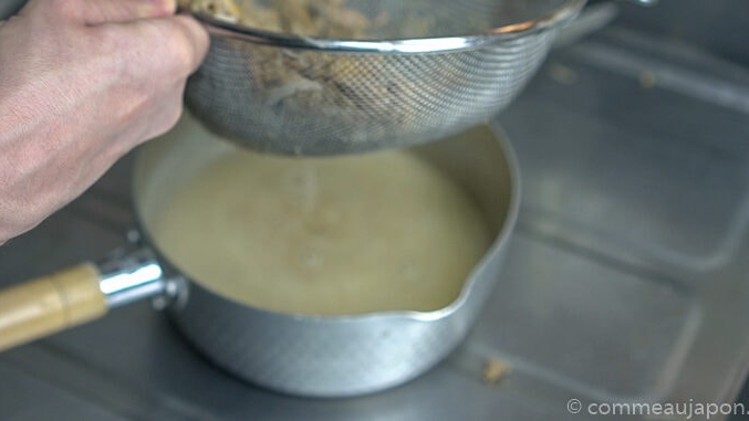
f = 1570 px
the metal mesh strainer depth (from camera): 746 mm
